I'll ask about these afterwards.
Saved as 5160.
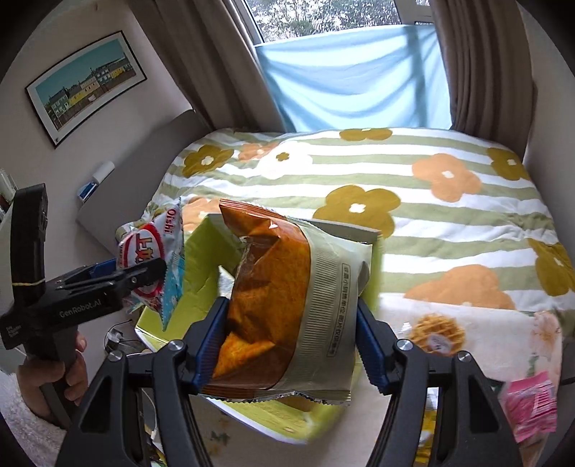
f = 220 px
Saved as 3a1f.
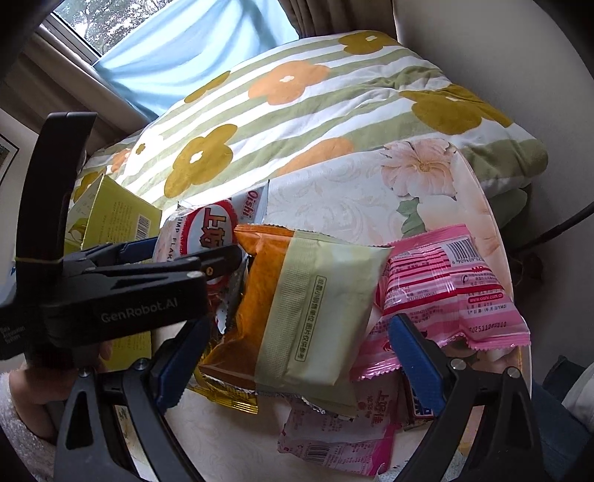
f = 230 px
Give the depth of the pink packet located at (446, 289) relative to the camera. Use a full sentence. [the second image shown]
The distance from the camera to the pink packet located at (446, 289) comes out to 108 millimetres.

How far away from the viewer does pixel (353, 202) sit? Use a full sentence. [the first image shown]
Relative to the camera, pixel (353, 202) sits at a depth of 719 millimetres.

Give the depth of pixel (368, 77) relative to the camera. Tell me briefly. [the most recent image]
Pixel (368, 77) is at a depth of 513 millimetres.

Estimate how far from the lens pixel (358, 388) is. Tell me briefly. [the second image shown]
From the lens, pixel (358, 388) is about 144 millimetres away.

